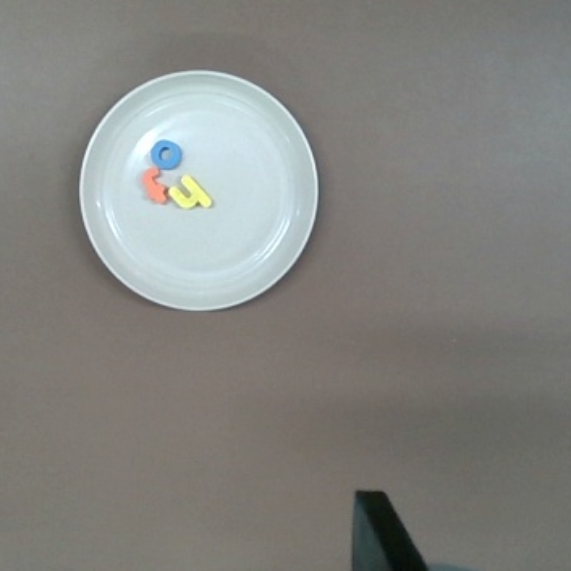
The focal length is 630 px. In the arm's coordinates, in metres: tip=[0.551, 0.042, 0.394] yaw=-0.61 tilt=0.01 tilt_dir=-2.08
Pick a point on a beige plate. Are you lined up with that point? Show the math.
Beige plate: at (245, 249)
Where the gripper would land: (198, 287)
Error right in the picture ≈ 0.041 m
Error up in the picture ≈ 0.032 m
Picture right, in the arm's axes = (cos(yaw), sin(yaw)) = (cos(-0.61), sin(-0.61)) = (0.820, -0.573)
Picture up, in the arm's axes = (-sin(yaw), cos(yaw)) = (0.573, 0.820)
Move = error right * picture right + error up * picture up = 0.041 * (0.820, -0.573) + 0.032 * (0.573, 0.820) = (0.052, 0.003) m
Target = tip + move = (0.551, 0.042) + (0.052, 0.003) = (0.603, 0.045) m
Distance to move = sqrt(0.052^2 + 0.003^2) = 0.052 m
Lined up (within 0.02 m)? 0.052 >= 0.02, so no
